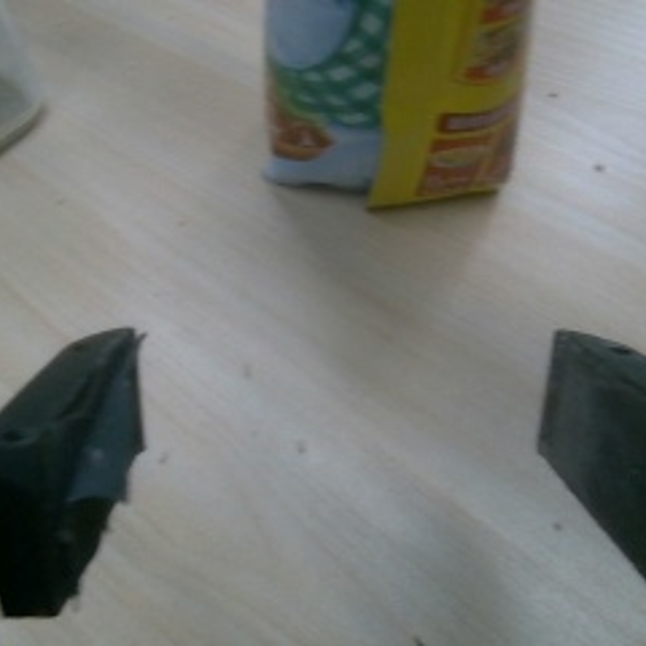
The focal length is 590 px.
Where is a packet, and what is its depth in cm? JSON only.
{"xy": [397, 74], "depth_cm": 13.0}
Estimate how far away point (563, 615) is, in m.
0.116
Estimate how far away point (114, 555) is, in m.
0.129
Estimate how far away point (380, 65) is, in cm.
13.1
